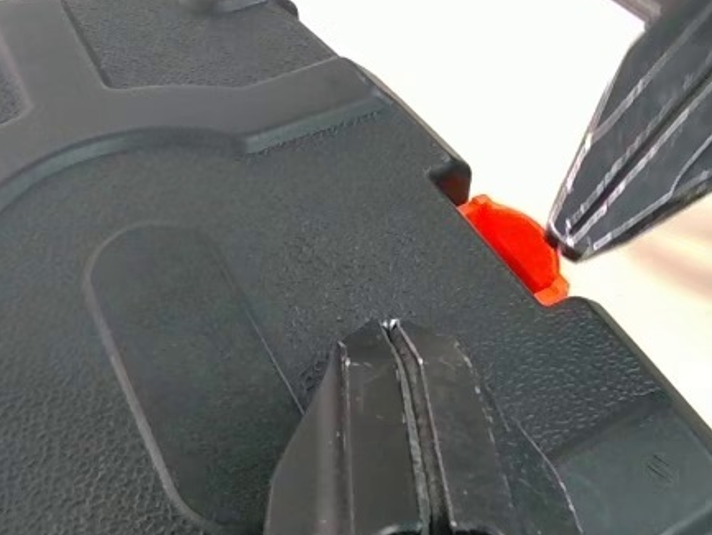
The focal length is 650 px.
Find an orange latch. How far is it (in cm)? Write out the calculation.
Pixel: (515, 241)
Edge pixels: (479, 195), (566, 294)
Size in the image = √((566 − 479)² + (294 − 195)²) = 132 px
True size ≈ 2.6 cm
Distance from the camera = focal length × true size / size in the image = 650 × 2.6 / 132 = 12.8 cm
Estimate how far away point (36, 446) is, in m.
0.090
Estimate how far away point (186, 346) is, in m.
0.101
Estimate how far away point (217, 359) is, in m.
0.100
